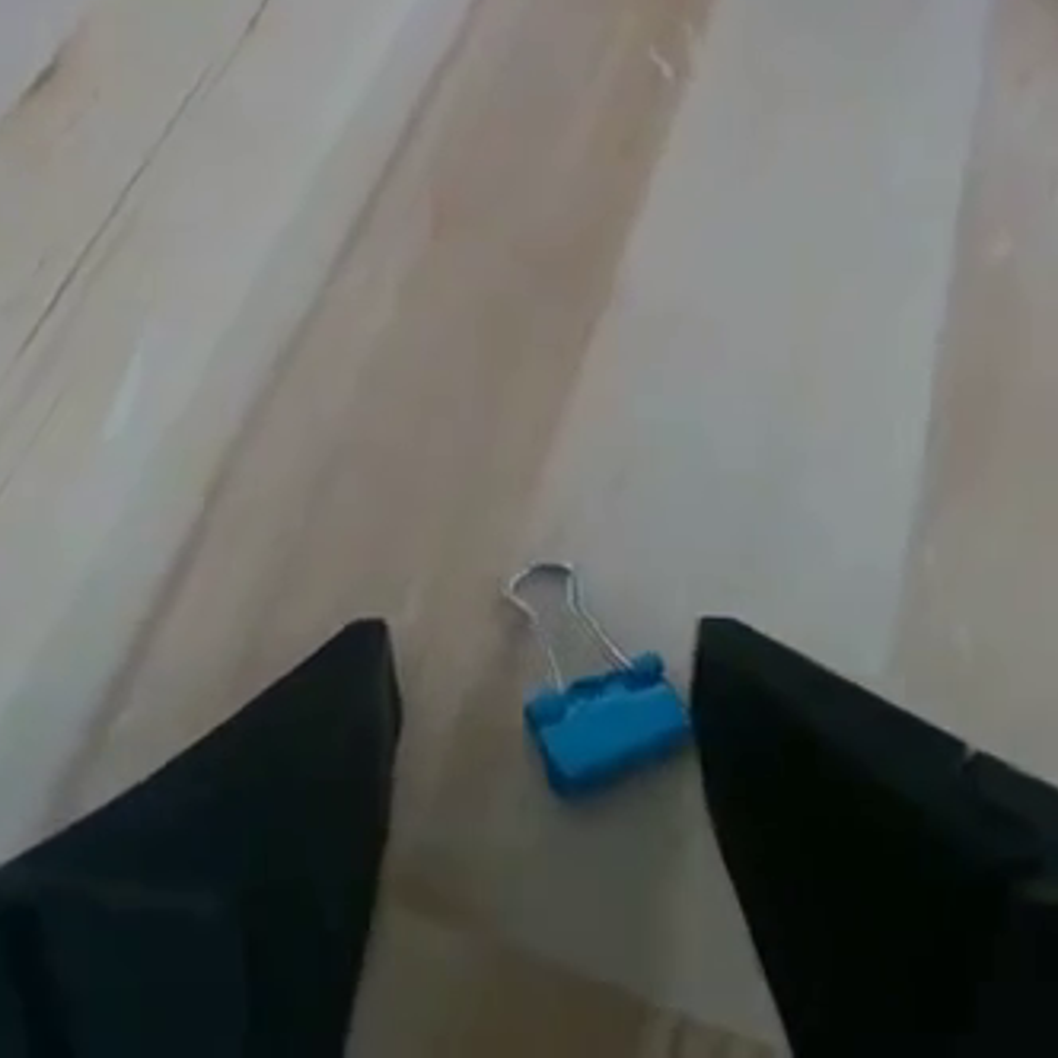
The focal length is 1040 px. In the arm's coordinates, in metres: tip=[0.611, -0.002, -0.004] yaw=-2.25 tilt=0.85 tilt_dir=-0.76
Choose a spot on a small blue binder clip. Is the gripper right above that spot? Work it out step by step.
Small blue binder clip: pixel (603, 731)
Where the gripper would land: (548, 674)
Error right in the picture ≈ 0.003 m
Error up in the picture ≈ -0.010 m
Picture right, in the arm's axes = (cos(yaw), sin(yaw)) = (cos(-2.25), sin(-2.25)) = (-0.628, -0.778)
Picture up, in the arm's axes = (-sin(yaw), cos(yaw)) = (0.778, -0.628)
Move = error right * picture right + error up * picture up = 0.003 * (-0.628, -0.778) + (-0.010) * (0.778, -0.628) = (-0.010, 0.004) m
Goal = tip + move = (0.611, -0.002) + (-0.010, 0.004) = (0.601, 0.002) m
Distance to move = sqrt((-0.010)^2 + 0.004^2) = 0.011 m
Lined up (within 0.02 m)? 0.011 < 0.02, so yes
